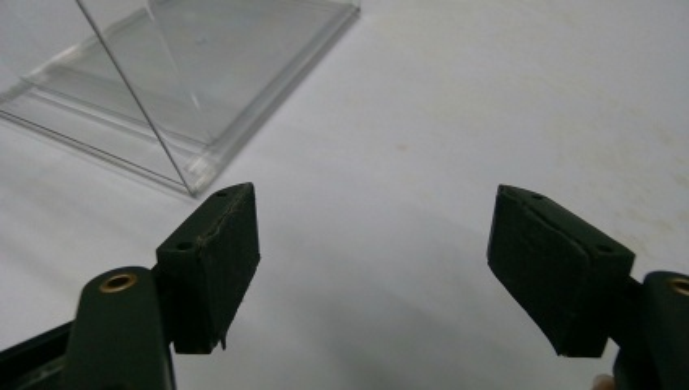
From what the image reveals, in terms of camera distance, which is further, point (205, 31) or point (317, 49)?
point (205, 31)

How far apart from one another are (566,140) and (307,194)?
0.439 ft

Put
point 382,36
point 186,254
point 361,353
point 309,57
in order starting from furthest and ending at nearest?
point 382,36, point 309,57, point 361,353, point 186,254

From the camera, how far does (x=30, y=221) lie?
0.504 feet

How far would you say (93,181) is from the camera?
167 millimetres

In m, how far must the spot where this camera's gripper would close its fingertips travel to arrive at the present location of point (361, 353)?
0.05

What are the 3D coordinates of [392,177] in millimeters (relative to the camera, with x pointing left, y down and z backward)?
(-23, -8, -166)

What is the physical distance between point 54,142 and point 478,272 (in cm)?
21.7

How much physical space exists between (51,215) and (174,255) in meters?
0.13

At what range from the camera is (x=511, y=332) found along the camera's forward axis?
12.3 centimetres

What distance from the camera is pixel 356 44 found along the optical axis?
0.769ft

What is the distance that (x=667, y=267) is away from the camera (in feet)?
0.45

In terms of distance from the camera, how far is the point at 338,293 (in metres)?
0.13

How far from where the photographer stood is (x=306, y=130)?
0.608 feet

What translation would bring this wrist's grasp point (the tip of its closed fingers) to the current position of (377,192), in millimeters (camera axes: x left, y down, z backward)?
(-7, -7, -48)

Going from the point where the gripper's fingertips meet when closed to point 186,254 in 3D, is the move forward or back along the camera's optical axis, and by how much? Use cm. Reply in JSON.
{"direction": "back", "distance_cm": 4.7}

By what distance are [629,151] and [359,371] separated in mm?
168

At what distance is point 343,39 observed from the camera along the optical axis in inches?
9.37

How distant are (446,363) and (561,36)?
233 mm

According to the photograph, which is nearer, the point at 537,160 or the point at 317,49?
the point at 537,160

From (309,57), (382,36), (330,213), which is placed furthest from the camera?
(382,36)

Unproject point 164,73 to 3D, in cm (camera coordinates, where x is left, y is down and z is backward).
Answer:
(11.2, -7.6, -22.0)

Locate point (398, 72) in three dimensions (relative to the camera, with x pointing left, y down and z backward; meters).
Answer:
(-0.034, -0.075, -0.216)

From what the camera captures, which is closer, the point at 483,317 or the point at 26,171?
the point at 483,317

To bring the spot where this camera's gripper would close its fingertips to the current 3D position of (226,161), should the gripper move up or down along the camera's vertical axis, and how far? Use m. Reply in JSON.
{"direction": "up", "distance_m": 0.023}

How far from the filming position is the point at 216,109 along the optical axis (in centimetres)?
19.7

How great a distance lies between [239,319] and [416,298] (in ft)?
0.21
